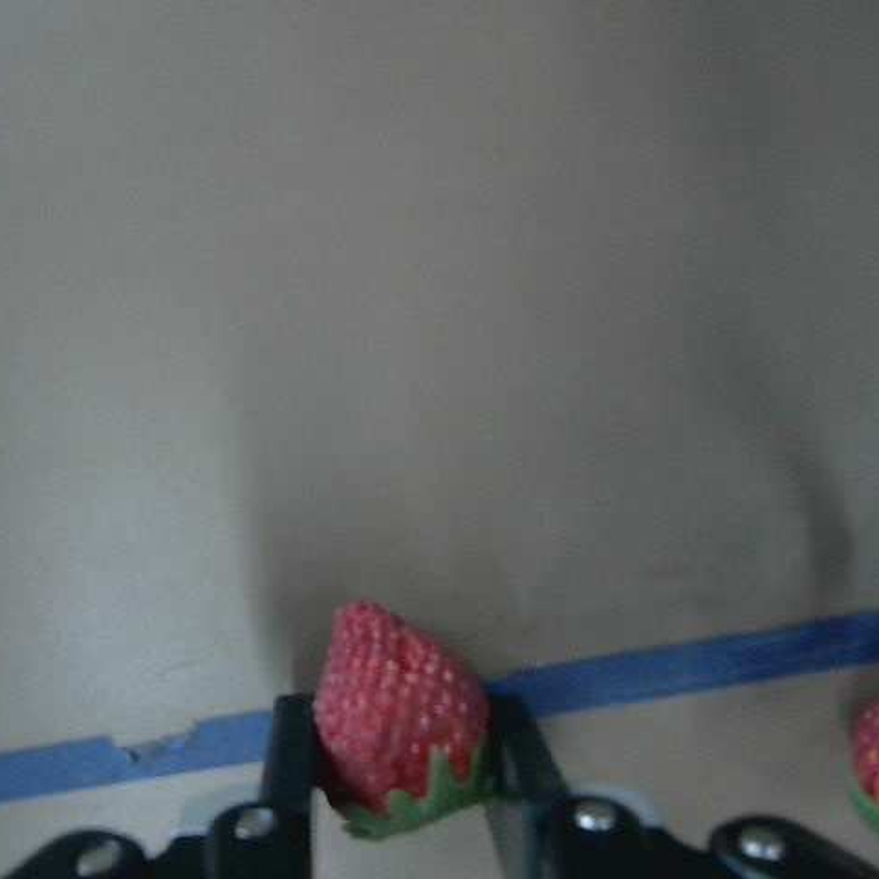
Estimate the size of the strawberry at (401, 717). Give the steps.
Real size ≈ 3.4 cm
Opposite edges: (388, 612), (415, 827)
Size in the image = √((415 - 388)² + (827 - 612)²) = 217 px
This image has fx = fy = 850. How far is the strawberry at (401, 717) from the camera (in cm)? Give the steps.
Distance = focal length × real size / size in the image = 850 × 3.4 / 217 = 13.3 cm
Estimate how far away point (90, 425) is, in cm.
15.2
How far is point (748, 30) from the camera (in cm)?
14.0
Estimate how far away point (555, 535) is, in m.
0.152
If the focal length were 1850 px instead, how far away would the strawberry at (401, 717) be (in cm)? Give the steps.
Distance = focal length × real size / size in the image = 1850 × 3.4 / 217 = 29.0 cm
